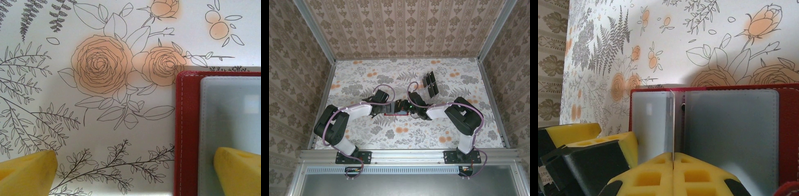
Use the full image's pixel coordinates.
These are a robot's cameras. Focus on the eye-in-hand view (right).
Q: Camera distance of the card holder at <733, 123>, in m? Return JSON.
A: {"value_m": 0.094}
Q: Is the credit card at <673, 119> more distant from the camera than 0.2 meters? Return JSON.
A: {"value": false}
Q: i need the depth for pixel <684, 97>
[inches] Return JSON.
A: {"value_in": 4.7}
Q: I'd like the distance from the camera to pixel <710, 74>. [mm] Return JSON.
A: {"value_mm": 120}
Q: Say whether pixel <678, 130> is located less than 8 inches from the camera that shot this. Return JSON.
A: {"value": true}
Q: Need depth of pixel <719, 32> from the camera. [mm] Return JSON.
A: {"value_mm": 118}
